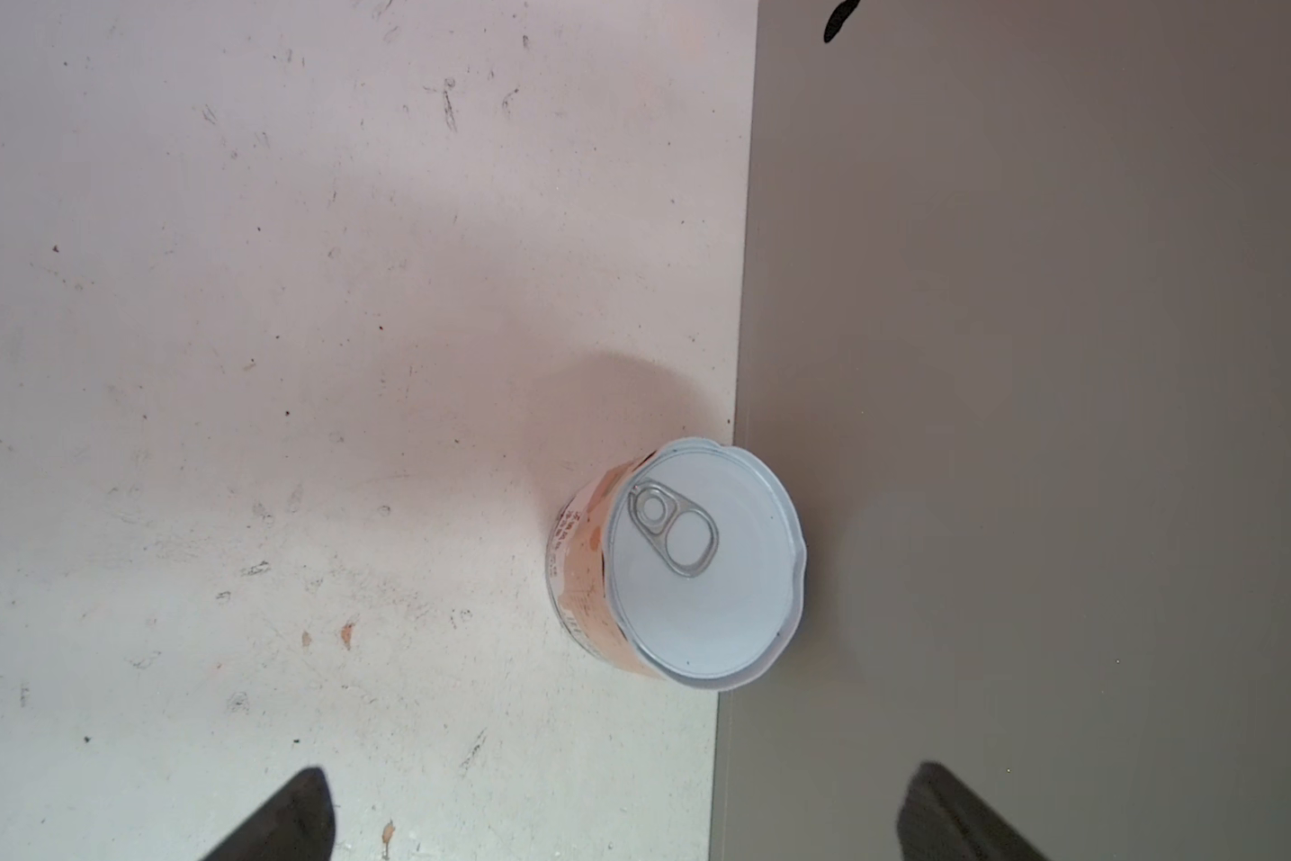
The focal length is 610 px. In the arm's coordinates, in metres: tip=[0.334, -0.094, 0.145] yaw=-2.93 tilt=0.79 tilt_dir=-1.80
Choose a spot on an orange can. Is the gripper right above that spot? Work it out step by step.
Orange can: at (688, 562)
Spot straight below the gripper: (459, 700)
Gap right in the picture ~ 0.059 m
Gap up in the picture ~ 0.043 m
Picture right, in the arm's axes = (cos(yaw), sin(yaw)) = (cos(-2.93), sin(-2.93)) = (-0.978, -0.210)
Picture up, in the arm's axes = (-sin(yaw), cos(yaw)) = (0.210, -0.978)
Move = gap right * picture right + gap up * picture up = 0.059 * (-0.978, -0.210) + 0.043 * (0.210, -0.978) = (-0.049, -0.054) m
Goal = tip + move = (0.334, -0.094) + (-0.049, -0.054) = (0.285, -0.148) m
Length of the move = sqrt((-0.049)**2 + (-0.054)**2) = 0.073 m
Lined up (within 0.02 m)? 0.073 >= 0.02, so no
